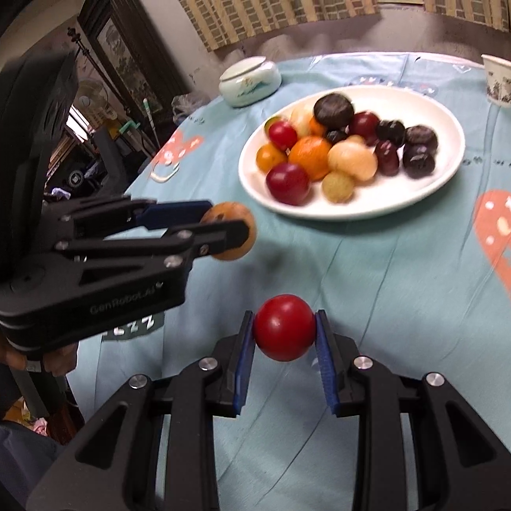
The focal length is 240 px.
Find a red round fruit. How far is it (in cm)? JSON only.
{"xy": [284, 325], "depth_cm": 10.3}
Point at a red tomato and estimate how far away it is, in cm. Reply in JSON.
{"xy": [282, 133], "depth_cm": 22.0}
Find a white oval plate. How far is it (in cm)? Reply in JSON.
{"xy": [404, 109], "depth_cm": 24.2}
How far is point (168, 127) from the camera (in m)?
1.334
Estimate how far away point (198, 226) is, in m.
0.121
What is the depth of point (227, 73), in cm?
39.3
